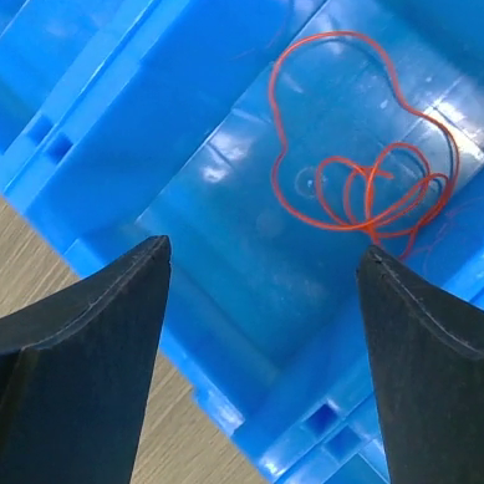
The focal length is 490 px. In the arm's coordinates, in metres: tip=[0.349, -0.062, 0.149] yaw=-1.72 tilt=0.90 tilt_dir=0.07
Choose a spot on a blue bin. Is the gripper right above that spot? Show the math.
Blue bin: at (123, 127)
Where the gripper would land: (325, 225)
Offset right in the image ~ -0.074 m
Offset up in the image ~ 0.047 m
Image right, in the arm's axes = (cos(yaw), sin(yaw)) = (cos(-1.72), sin(-1.72)) = (-0.149, -0.989)
Image up, in the arm's axes = (-sin(yaw), cos(yaw)) = (0.989, -0.149)
Move = offset right * image right + offset up * image up = -0.074 * (-0.149, -0.989) + 0.047 * (0.989, -0.149) = (0.058, 0.066) m
New position = tip + move = (0.349, -0.062) + (0.058, 0.066) = (0.407, 0.004) m
Length of the move = sqrt(0.058**2 + 0.066**2) = 0.088 m
Lined up (within 0.02 m)? 0.088 >= 0.02, so no
